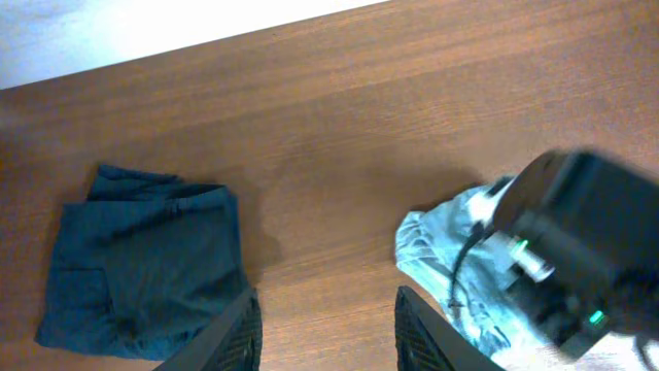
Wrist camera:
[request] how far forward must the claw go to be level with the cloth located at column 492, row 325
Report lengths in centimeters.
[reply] Still 25.2 cm.
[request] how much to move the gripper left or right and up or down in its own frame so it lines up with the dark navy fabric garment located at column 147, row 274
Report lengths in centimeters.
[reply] Move the gripper 23.4 cm left and 21.7 cm down.
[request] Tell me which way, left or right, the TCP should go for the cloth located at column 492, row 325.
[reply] Right.
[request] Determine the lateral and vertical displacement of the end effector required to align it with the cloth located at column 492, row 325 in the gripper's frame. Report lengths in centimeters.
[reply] The alignment correction needed for the cloth located at column 492, row 325 in the gripper's own frame is 22.1 cm right and 29.7 cm down.
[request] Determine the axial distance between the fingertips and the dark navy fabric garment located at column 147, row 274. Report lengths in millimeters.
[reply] About 260 mm, forward only.
